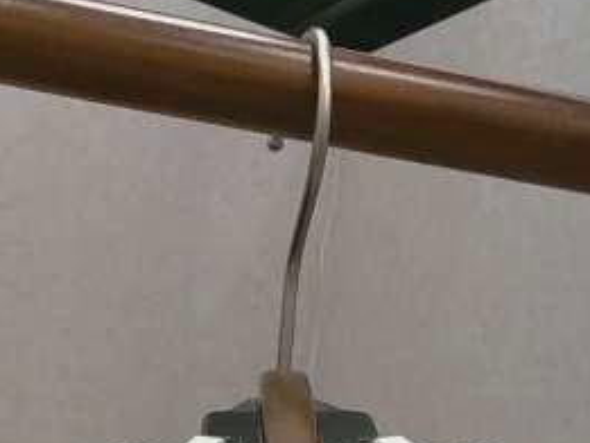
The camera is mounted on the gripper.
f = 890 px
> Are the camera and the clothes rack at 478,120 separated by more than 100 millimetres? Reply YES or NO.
YES
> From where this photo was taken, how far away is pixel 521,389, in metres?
1.511 metres
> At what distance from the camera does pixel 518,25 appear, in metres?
1.700 metres
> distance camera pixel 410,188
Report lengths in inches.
75.9 inches
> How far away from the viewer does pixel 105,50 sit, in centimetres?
19.6 centimetres
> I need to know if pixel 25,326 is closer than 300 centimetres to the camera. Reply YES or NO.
YES
